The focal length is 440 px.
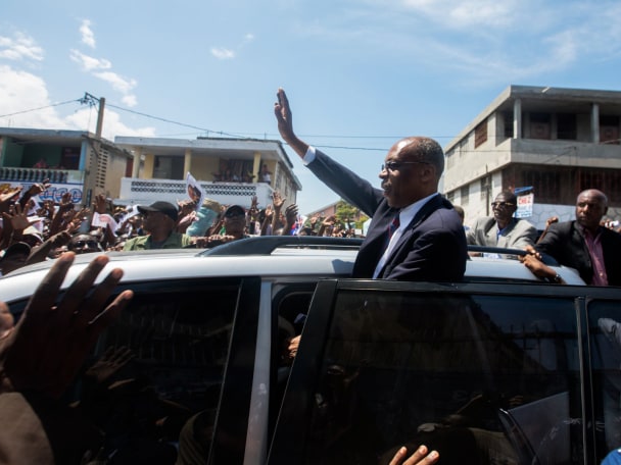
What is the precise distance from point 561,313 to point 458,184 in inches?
1062

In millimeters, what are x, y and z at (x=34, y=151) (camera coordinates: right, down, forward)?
(-16714, -4917, 27251)

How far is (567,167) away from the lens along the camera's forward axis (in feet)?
66.2

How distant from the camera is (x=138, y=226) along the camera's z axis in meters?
9.44

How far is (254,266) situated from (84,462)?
2.43ft

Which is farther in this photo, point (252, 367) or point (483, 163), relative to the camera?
point (483, 163)

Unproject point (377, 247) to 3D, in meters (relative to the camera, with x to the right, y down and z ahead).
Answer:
(0.32, 0.07, 2.11)

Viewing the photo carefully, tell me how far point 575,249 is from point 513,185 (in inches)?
738

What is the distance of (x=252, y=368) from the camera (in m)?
1.41

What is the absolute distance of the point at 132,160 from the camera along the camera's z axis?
31572mm

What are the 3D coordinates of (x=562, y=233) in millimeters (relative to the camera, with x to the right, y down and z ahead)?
(1926, 4, 3324)

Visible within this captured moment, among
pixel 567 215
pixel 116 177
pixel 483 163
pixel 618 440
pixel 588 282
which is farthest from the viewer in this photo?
pixel 116 177

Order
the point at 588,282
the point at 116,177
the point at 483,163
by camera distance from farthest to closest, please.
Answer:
1. the point at 116,177
2. the point at 483,163
3. the point at 588,282

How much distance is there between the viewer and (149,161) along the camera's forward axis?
89.5 feet

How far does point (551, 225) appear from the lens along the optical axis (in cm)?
356

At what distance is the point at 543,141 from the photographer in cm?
1980

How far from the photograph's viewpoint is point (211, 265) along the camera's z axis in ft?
5.05

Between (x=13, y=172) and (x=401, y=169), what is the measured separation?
28765 mm

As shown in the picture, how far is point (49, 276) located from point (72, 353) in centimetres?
18

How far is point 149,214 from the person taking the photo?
4.37 m

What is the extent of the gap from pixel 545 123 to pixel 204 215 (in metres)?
21.4

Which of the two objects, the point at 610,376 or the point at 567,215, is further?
the point at 567,215

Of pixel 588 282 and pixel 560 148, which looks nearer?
pixel 588 282
